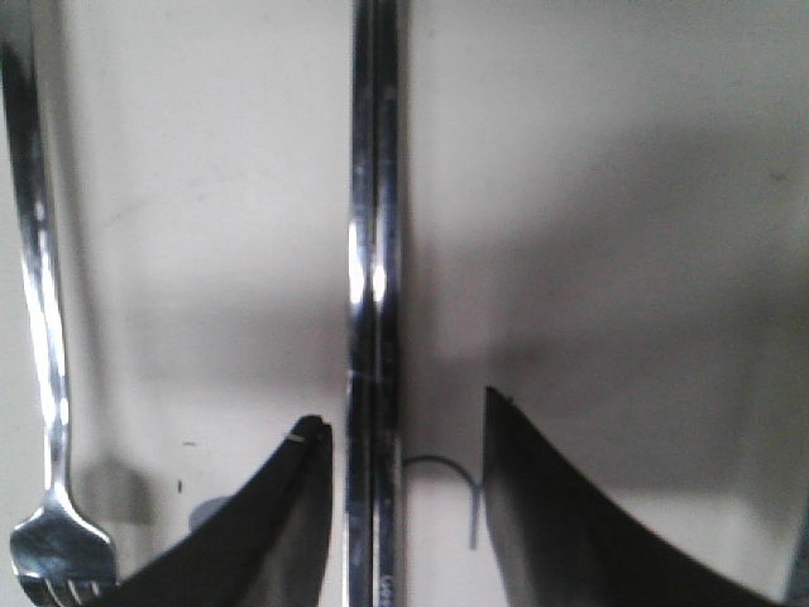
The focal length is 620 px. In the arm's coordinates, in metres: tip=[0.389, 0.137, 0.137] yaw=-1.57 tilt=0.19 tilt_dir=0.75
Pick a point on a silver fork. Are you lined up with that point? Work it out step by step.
Silver fork: at (63, 557)
Spot straight below the gripper: (426, 419)
Gap right in the picture ≈ -0.075 m
Gap up in the picture ≈ -0.025 m
Picture right, in the arm's axes = (cos(yaw), sin(yaw)) = (cos(-1.57), sin(-1.57)) = (0.001, -1.000)
Picture up, in the arm's axes = (-sin(yaw), cos(yaw)) = (1.000, 0.001)
Move = gap right × picture right + gap up × picture up = -0.075 × (0.001, -1.000) + (-0.025) × (1.000, 0.001) = (-0.025, 0.075) m
Target = tip + move = (0.389, 0.137) + (-0.025, 0.075) = (0.364, 0.212) m
Distance to move = √((-0.025)² + 0.075²) = 0.079 m
Lined up (within 0.02 m)? 0.079 ≥ 0.02, so no
